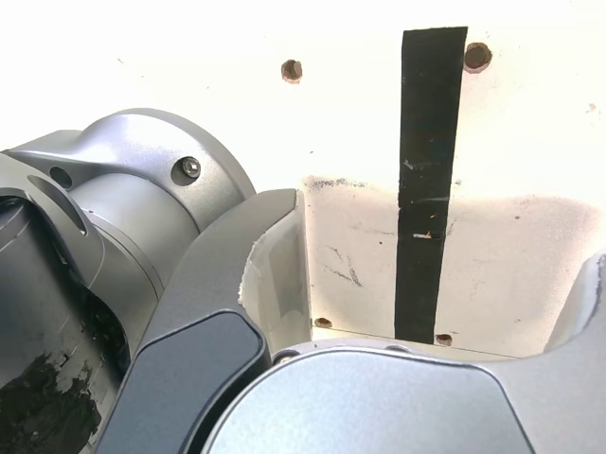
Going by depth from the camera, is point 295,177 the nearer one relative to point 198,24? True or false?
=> false
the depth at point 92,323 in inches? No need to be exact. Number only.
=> 5
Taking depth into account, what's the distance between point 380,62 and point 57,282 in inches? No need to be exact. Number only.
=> 5
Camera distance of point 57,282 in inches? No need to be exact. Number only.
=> 4
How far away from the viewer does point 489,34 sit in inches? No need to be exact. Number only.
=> 5
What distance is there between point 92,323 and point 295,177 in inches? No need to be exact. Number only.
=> 4
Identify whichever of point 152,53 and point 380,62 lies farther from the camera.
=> point 152,53
